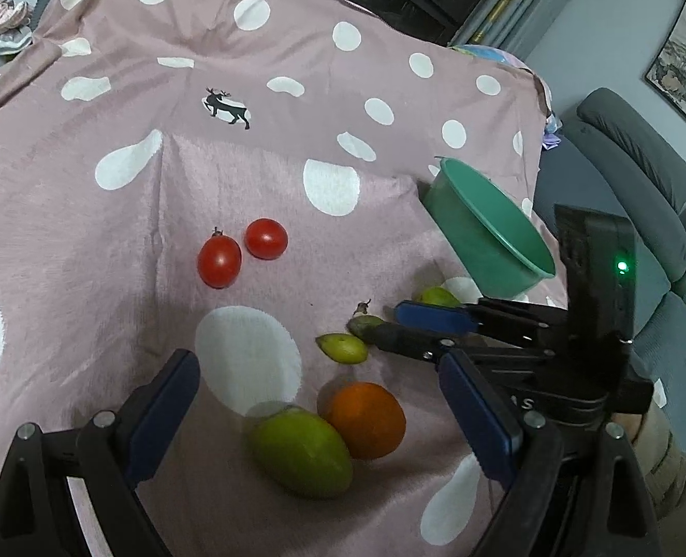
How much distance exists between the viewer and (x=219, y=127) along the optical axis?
0.967 feet

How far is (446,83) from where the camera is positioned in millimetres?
628

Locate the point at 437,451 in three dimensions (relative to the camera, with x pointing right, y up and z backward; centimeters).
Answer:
(6.0, -10.7, -17.0)

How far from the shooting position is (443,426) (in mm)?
199

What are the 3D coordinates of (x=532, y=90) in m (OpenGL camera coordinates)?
(0.532, 0.505, -0.643)

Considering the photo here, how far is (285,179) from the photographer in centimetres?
26.8

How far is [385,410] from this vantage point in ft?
0.49

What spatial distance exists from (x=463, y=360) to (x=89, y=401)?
5.63 inches

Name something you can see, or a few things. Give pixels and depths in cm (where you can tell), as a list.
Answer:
- pink blanket (62, 237): 14.1 cm
- green mango (301, 449): 11.9 cm
- grey sofa (657, 237)

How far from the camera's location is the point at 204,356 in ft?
0.50

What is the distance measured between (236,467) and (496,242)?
0.942ft

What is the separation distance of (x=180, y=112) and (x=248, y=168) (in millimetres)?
122

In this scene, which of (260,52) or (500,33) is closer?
(260,52)

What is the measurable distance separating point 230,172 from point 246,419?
0.19 meters

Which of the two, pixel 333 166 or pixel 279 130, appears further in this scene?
pixel 279 130

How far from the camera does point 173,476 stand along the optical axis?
95 mm

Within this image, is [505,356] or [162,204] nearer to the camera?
[505,356]

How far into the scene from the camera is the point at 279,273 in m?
0.22
